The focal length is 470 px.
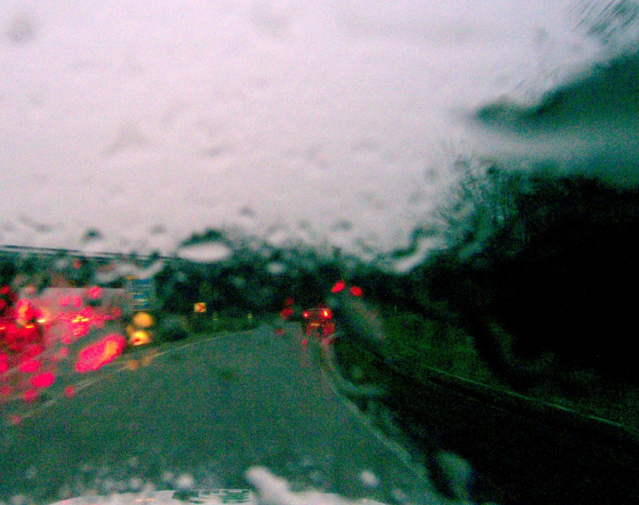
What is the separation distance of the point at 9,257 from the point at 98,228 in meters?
7.92

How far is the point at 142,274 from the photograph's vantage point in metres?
39.2

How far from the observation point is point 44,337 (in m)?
19.0

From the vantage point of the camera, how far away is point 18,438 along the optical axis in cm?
478

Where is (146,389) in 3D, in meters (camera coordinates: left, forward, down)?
(6.46, 16.55, 5.04)

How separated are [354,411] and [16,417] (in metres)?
5.02

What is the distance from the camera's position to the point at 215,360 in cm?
2500

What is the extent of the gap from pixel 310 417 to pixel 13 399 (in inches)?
206

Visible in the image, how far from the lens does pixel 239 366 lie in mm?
25262

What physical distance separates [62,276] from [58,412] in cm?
3976

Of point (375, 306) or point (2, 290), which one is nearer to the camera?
point (375, 306)

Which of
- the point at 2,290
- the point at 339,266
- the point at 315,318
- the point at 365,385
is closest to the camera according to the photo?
the point at 365,385

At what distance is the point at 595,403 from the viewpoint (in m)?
6.08

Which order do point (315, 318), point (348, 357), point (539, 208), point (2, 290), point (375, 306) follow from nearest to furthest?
point (348, 357) < point (539, 208) < point (375, 306) < point (315, 318) < point (2, 290)

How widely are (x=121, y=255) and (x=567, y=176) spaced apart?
32789 millimetres

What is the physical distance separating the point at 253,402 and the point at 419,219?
18726 mm

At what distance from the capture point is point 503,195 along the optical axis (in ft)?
66.8

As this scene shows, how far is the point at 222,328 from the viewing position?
25.6m

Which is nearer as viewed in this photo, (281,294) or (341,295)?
(341,295)

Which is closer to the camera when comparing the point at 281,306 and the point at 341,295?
the point at 341,295

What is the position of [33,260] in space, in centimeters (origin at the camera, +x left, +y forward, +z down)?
(2411, 3609, 40)

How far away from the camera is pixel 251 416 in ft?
21.8

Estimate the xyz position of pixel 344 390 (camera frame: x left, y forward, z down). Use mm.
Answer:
(-432, 9263, 2622)
